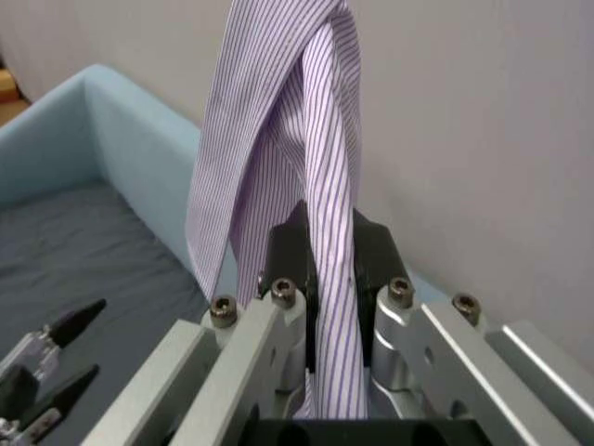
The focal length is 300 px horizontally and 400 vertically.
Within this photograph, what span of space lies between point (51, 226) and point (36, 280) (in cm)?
24.6

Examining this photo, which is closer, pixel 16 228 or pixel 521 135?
pixel 521 135

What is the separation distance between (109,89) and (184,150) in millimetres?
497

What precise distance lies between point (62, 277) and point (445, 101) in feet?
3.876

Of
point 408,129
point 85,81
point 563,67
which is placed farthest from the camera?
point 85,81

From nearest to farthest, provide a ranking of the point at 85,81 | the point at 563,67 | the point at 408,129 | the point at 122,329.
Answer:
the point at 563,67 → the point at 408,129 → the point at 122,329 → the point at 85,81

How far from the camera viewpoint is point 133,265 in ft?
3.460

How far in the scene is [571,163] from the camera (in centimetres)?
43.3

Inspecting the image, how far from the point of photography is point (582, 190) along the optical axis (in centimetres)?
43.5

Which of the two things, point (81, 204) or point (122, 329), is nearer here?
point (122, 329)

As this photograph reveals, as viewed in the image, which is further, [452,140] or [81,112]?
[81,112]

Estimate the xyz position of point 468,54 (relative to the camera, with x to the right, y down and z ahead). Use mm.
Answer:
(275, -201, 467)

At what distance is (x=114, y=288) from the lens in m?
0.982

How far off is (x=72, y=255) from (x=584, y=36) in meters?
1.377

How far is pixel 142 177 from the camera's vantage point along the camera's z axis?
1.138 m

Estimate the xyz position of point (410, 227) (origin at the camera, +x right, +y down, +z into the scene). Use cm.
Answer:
(24.9, 0.3, 63.7)

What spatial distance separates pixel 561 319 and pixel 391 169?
1.137 ft

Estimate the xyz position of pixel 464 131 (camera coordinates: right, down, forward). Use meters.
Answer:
(0.292, -0.120, 0.508)

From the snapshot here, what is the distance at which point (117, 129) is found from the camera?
1.171 m

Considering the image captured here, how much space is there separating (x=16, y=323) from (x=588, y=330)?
1.354m

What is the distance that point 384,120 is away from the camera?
1.941ft

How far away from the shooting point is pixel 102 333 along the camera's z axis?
2.857 ft

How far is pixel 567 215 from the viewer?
1.490ft
